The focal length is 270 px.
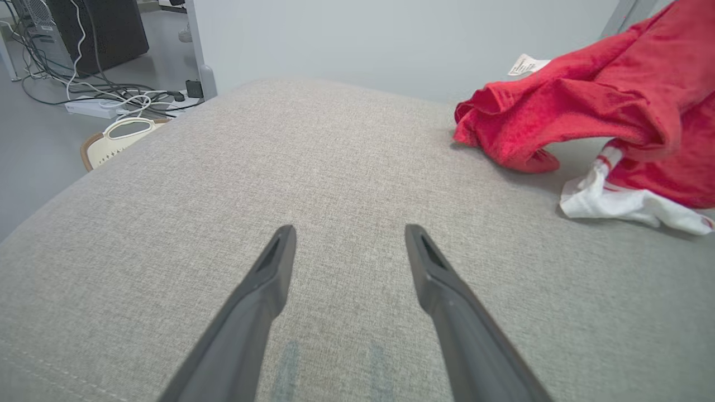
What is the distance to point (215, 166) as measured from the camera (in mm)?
240

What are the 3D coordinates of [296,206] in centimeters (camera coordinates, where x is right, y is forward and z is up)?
(-4.7, 21.1, 0.6)

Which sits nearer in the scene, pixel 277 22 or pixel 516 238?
pixel 516 238

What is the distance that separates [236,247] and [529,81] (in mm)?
290

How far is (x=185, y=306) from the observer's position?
0.16m

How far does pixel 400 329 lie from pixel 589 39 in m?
0.76

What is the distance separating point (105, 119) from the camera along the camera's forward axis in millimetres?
1008

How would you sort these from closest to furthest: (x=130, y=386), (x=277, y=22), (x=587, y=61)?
1. (x=130, y=386)
2. (x=587, y=61)
3. (x=277, y=22)

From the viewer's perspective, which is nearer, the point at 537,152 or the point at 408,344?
the point at 408,344

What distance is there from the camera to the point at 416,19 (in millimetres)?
607

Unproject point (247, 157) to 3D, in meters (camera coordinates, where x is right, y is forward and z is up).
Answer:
(-0.101, 0.252, 0.052)

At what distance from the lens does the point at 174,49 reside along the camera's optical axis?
5.901 feet

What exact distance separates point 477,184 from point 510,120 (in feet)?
0.25

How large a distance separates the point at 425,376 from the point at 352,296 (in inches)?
2.30

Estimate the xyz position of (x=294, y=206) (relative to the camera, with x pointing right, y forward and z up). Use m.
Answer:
(-0.048, 0.211, 0.006)

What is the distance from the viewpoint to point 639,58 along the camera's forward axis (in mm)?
226

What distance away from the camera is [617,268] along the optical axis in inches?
7.82

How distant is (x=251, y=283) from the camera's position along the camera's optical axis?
0.08 m

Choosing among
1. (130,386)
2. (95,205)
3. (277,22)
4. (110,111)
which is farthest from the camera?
(110,111)

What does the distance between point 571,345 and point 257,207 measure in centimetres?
22.5

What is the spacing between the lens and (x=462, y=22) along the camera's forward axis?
58.9 cm

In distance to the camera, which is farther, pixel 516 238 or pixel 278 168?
pixel 278 168

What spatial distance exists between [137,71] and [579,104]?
1.94 meters
